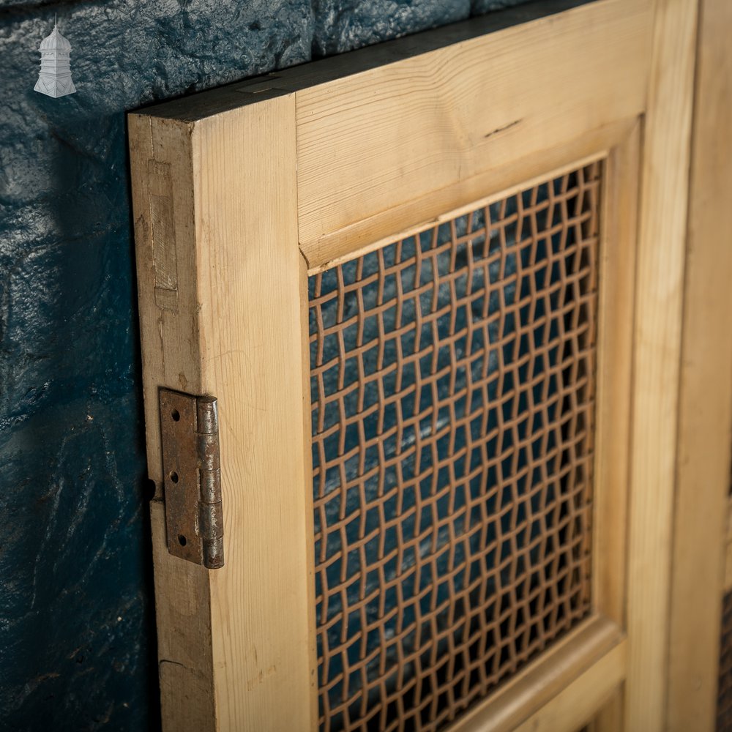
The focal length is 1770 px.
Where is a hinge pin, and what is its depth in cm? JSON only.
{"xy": [192, 478], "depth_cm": 78.5}
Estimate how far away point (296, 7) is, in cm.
82.6
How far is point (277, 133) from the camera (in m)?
0.766
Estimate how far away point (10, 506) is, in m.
0.772
